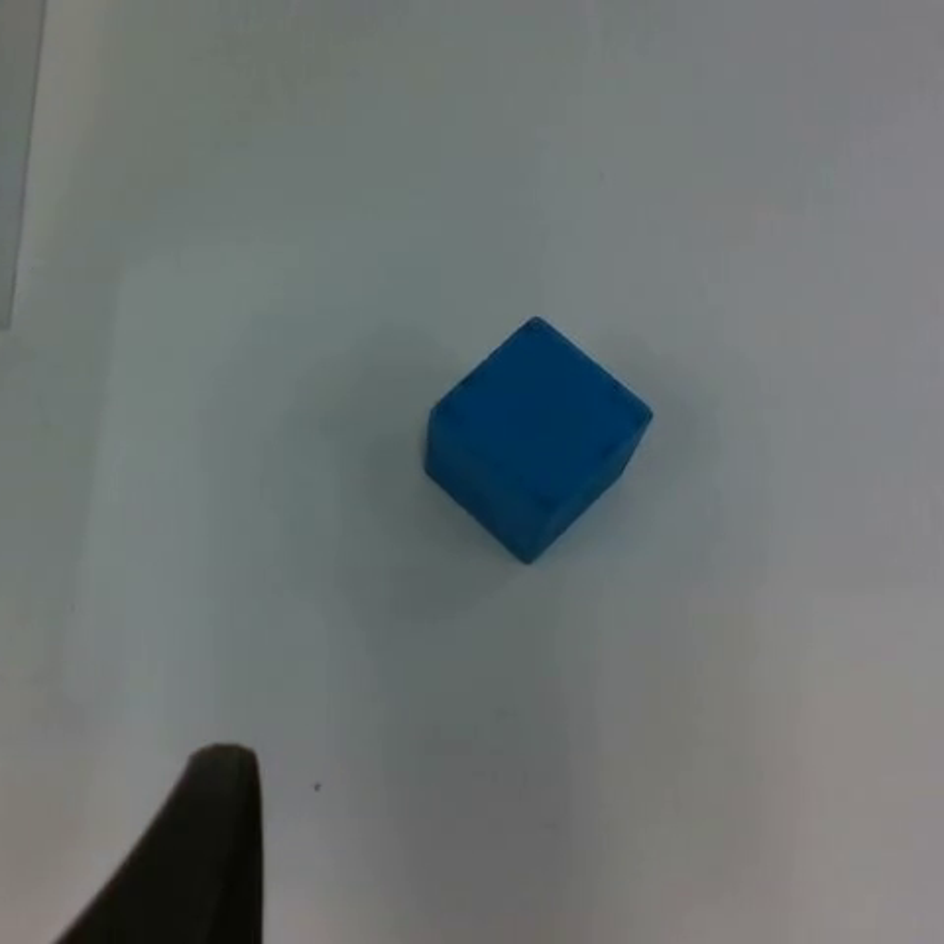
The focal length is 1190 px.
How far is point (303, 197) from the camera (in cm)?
45.2
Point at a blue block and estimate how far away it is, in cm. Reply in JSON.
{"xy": [535, 433], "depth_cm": 35.8}
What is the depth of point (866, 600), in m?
0.388
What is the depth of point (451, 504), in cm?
40.4
